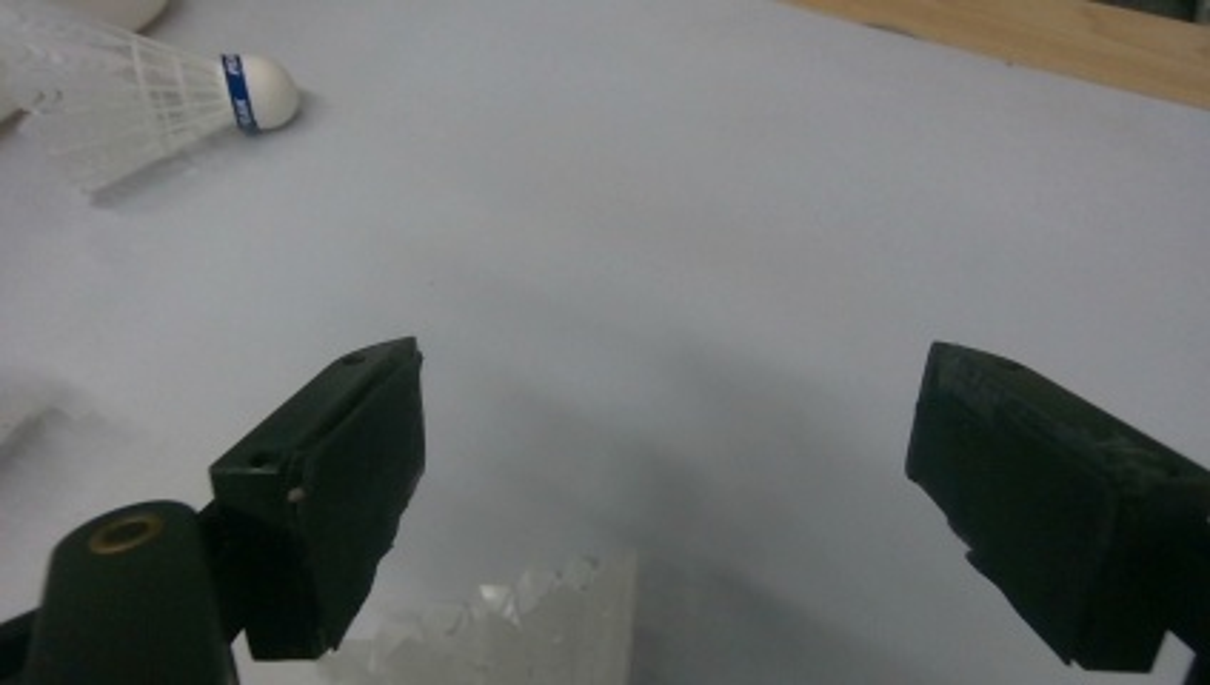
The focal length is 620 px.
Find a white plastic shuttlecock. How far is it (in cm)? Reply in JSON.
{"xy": [124, 95], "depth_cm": 20.2}
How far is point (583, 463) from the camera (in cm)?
17.6
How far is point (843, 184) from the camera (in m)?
0.23
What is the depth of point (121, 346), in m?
0.19
